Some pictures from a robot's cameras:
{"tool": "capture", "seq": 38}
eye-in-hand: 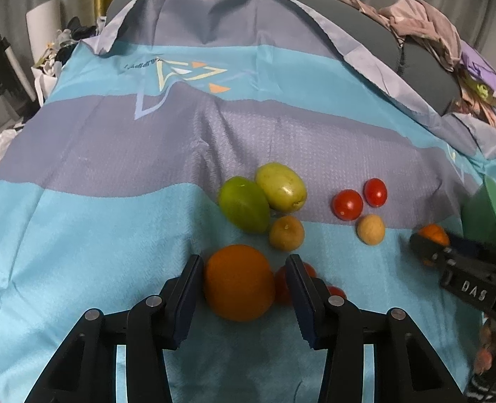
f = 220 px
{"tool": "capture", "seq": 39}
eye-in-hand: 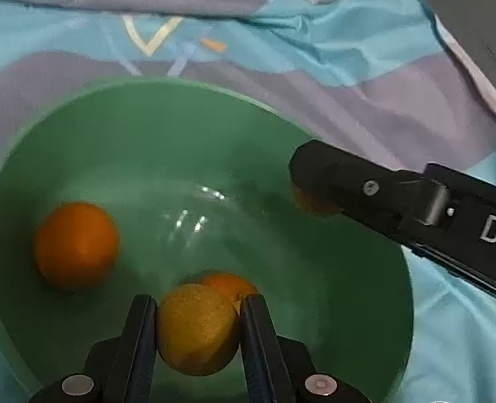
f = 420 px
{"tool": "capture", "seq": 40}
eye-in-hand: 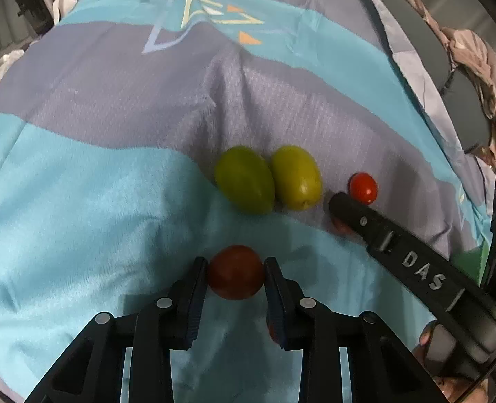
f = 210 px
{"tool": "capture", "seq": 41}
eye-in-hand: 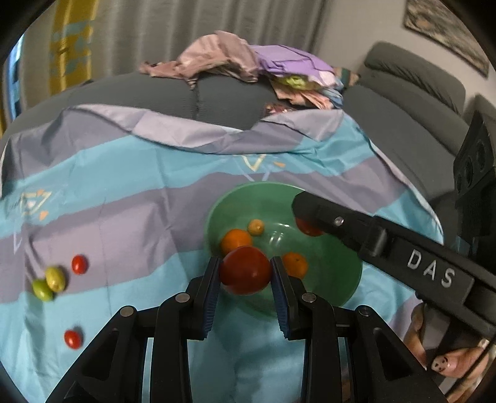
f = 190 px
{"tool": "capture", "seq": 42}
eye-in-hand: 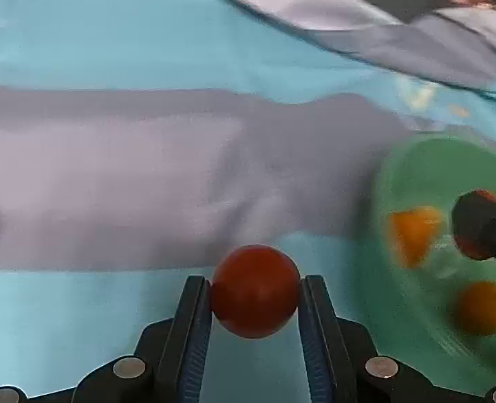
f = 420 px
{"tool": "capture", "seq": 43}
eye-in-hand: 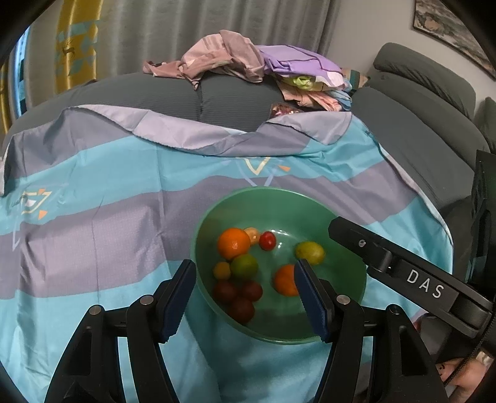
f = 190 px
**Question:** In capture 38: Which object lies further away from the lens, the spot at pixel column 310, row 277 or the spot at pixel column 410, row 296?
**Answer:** the spot at pixel column 410, row 296

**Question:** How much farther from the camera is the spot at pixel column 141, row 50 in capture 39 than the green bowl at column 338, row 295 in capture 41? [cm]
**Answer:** 15.9 centimetres

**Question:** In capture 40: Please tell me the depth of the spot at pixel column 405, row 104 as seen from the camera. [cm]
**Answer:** 28.6 centimetres

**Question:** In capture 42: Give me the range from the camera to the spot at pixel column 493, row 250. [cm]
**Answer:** 13.9 centimetres

